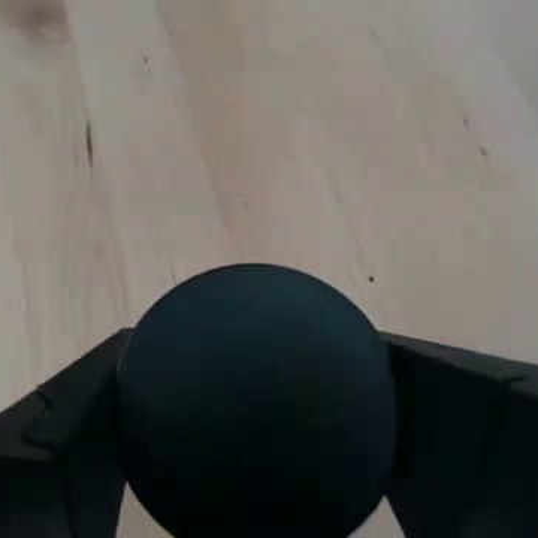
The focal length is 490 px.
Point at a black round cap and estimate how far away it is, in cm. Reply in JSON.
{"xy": [257, 404], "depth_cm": 7.5}
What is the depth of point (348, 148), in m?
0.21
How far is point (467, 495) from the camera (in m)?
0.06
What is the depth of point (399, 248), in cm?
19.7
